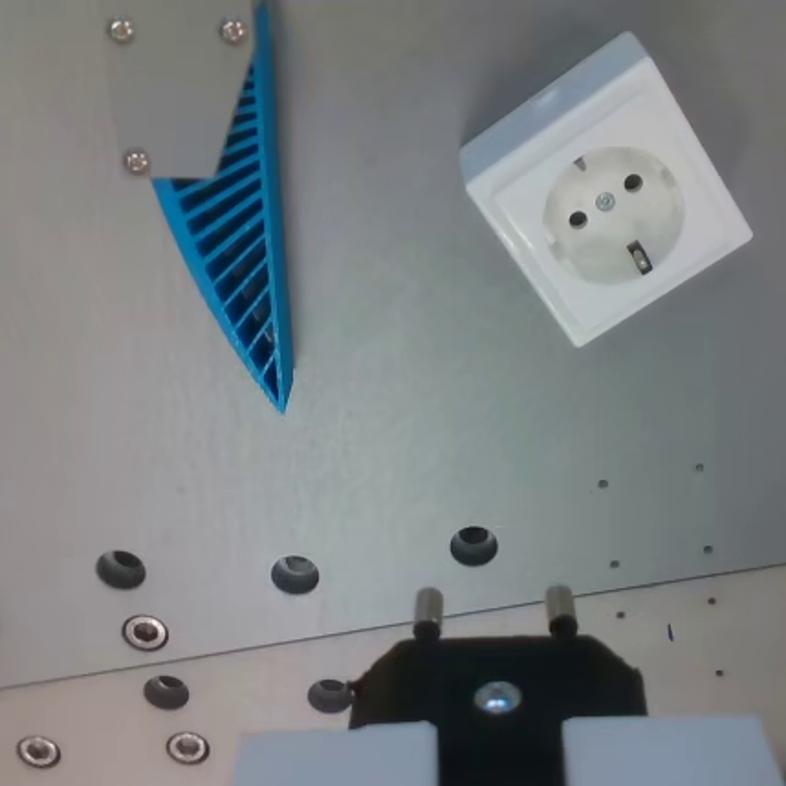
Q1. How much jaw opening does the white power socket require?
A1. 5.9 centimetres

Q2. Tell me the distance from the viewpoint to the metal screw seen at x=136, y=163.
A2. 31.4 centimetres

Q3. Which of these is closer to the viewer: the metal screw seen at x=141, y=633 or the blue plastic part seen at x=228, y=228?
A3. The blue plastic part

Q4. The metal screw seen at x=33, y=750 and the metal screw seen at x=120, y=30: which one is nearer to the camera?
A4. The metal screw seen at x=120, y=30

